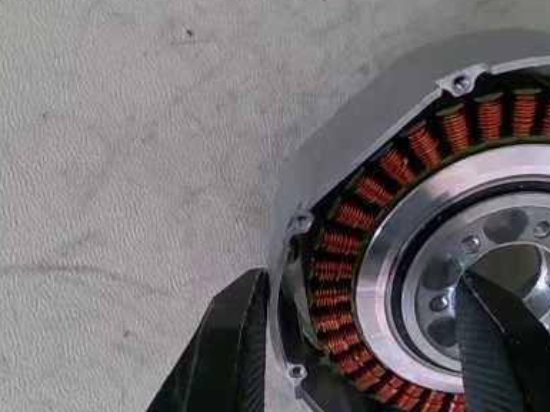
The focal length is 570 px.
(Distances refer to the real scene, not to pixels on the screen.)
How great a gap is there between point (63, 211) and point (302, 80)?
0.059 metres

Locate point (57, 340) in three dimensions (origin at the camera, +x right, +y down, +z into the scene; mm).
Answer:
(-48, 30, 127)

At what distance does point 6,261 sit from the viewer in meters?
0.122

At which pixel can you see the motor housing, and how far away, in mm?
[347,208], 96 mm

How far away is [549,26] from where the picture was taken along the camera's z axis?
138 millimetres

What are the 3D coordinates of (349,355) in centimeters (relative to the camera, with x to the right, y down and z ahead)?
(1.4, 2.9, 11.0)

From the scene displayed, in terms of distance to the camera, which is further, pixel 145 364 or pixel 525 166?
pixel 145 364

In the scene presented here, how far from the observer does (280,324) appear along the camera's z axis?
0.101 meters

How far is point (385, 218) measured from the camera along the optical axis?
0.315 ft

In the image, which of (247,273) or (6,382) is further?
(6,382)

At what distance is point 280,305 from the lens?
10.0 cm

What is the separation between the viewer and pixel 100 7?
117mm

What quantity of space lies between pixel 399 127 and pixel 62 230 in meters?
0.076

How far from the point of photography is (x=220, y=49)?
0.400 feet

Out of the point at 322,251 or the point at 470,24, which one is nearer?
the point at 322,251

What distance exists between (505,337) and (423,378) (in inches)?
1.55

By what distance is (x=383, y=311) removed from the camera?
0.104 meters

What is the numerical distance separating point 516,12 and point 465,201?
6.8cm
